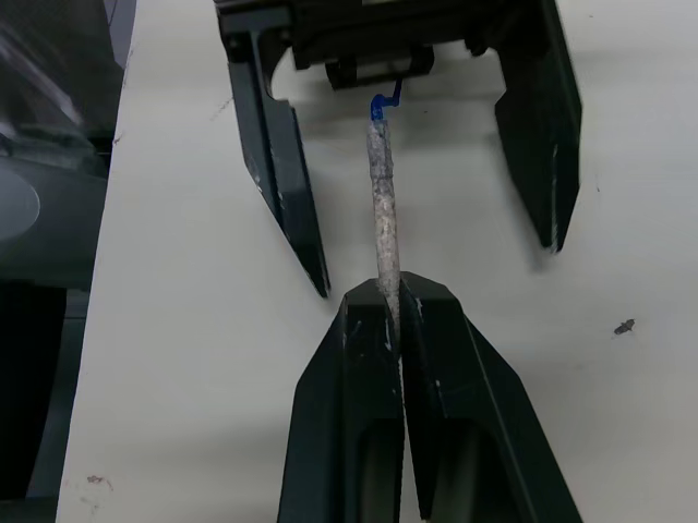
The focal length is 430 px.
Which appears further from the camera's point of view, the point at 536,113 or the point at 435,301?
the point at 536,113

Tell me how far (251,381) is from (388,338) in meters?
0.07

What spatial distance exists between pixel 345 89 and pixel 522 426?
13.4cm

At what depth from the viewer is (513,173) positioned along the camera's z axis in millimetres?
140

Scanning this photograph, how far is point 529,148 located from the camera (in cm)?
12.9

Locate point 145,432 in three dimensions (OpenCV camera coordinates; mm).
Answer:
(-59, 50, 122)

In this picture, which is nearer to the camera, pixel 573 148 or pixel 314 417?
pixel 314 417

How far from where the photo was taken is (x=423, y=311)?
7.6 cm

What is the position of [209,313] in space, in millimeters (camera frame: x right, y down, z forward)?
(-44, 17, 133)

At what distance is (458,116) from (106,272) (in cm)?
13.3

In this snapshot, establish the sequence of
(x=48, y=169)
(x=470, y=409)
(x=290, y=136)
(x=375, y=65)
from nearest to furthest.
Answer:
(x=470, y=409), (x=290, y=136), (x=375, y=65), (x=48, y=169)

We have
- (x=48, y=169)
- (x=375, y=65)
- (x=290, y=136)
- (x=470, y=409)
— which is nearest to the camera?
(x=470, y=409)

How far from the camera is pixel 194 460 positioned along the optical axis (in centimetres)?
11.9

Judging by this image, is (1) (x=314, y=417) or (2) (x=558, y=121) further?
(2) (x=558, y=121)

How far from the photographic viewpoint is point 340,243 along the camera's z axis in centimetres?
13.8

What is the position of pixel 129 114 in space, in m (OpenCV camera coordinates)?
(-0.085, -0.055, 0.163)

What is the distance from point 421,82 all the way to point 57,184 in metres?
0.28

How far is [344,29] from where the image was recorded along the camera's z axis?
0.12m

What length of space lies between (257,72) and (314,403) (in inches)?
3.53

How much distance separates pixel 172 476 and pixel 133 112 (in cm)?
13.0

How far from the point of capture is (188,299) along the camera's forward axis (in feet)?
0.44

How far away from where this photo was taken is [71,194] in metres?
0.31

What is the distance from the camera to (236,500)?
0.376 feet
